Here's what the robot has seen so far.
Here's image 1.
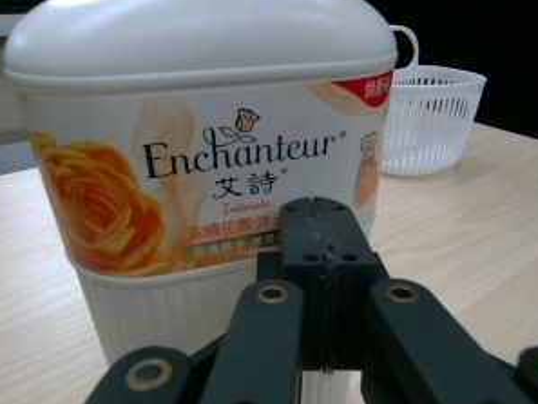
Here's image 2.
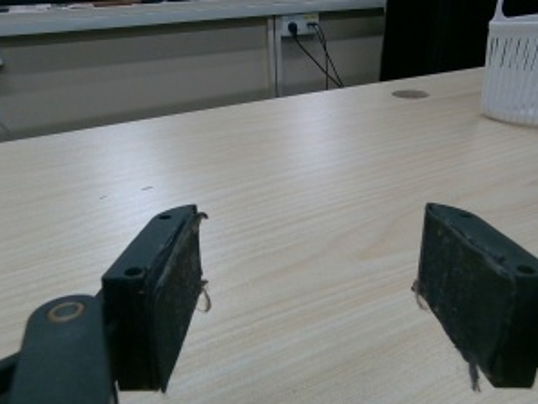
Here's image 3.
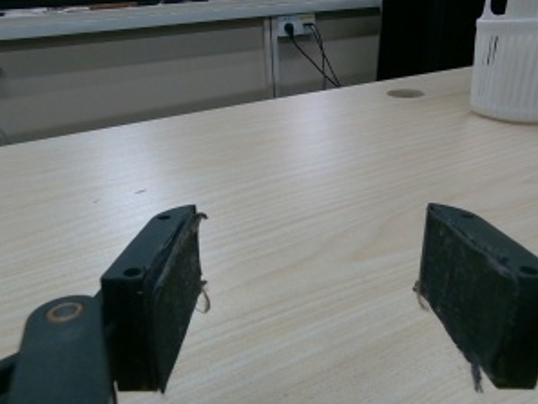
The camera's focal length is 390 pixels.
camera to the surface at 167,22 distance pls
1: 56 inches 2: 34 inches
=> 1
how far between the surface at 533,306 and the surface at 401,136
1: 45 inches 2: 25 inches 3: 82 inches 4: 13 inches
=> 4
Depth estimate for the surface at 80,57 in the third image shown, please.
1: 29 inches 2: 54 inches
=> 2
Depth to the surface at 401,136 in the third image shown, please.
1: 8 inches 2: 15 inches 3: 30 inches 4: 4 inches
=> 2
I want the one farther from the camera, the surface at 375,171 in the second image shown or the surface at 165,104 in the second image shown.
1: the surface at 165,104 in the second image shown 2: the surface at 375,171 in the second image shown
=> 1
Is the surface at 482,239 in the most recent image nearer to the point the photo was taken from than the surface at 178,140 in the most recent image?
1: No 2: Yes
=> 2
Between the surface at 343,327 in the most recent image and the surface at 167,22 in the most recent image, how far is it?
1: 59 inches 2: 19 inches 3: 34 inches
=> 1
